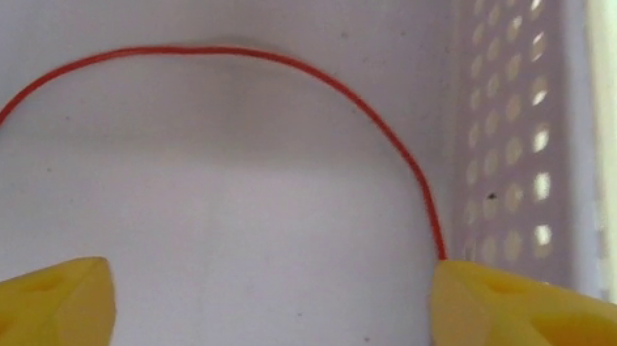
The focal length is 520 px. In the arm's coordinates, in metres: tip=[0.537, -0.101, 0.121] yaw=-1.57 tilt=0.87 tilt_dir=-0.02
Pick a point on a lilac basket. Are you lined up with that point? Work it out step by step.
Lilac basket: pixel (502, 16)
Going straight down, the gripper lands at: (265, 303)
Offset right in the image: about 0.086 m
Offset up in the image: about 0.096 m
Image right, in the arm's axes = (cos(yaw), sin(yaw)) = (cos(-1.57), sin(-1.57)) = (0.001, -1.000)
Image up, in the arm's axes = (-sin(yaw), cos(yaw)) = (1.000, 0.001)
Move = offset right * image right + offset up * image up = 0.086 * (0.001, -1.000) + 0.096 * (1.000, 0.001) = (0.096, -0.086) m
Goal = tip + move = (0.537, -0.101) + (0.096, -0.086) = (0.633, -0.187) m
Length of the move = sqrt(0.096^2 + (-0.086)^2) = 0.129 m
Lined up (within 0.02 m)? 0.129 >= 0.02, so no
